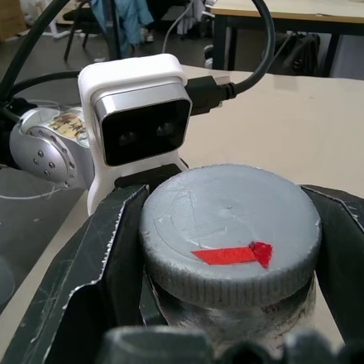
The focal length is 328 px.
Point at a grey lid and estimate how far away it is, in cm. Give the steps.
Location: (227, 216)
Opposite edges: (142, 239), (320, 232)
Apparent size = √((320 - 142)² + (239 - 232)²) = 178 px
True size ≈ 4.3 cm
Distance from the camera = focal length · true size / apparent size = 328 · 4.3 / 178 = 7.9 cm
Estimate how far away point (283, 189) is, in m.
0.091
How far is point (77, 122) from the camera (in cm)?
24.2
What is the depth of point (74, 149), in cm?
23.0
